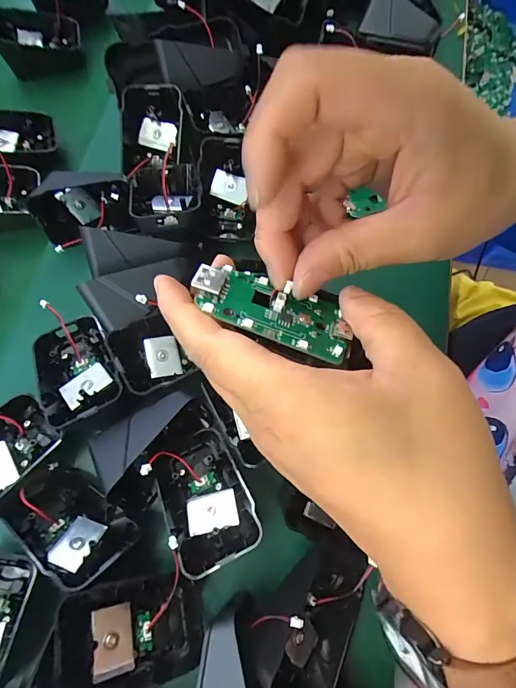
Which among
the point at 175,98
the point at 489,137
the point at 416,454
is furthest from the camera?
the point at 175,98

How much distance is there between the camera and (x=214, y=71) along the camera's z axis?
0.289m

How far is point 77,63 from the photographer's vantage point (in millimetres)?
344

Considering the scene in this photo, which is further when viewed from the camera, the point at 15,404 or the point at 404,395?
the point at 15,404

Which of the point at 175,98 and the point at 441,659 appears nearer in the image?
the point at 441,659

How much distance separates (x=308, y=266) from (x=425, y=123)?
5.7cm

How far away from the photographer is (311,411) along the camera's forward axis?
116mm

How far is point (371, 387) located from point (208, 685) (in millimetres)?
166

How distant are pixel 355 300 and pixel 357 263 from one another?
0.047ft

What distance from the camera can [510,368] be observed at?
228 mm

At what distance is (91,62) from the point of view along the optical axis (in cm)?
36.3

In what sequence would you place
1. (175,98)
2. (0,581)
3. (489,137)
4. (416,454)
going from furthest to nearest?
(175,98)
(0,581)
(489,137)
(416,454)

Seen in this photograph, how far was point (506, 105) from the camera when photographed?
2.175 feet

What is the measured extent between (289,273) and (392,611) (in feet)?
0.408

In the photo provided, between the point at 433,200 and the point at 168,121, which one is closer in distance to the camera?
the point at 433,200

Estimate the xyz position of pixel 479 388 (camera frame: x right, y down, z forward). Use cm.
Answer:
(14.1, 2.8, 24.5)

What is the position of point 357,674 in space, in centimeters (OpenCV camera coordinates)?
(5.0, 16.6, 19.4)

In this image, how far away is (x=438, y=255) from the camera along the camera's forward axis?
14.9 cm

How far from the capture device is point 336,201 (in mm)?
168

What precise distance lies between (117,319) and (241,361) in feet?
0.432

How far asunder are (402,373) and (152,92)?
27.6cm

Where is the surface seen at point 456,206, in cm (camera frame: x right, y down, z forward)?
(7.0, -4.9, 13.6)

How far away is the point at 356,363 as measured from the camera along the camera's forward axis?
0.468 feet
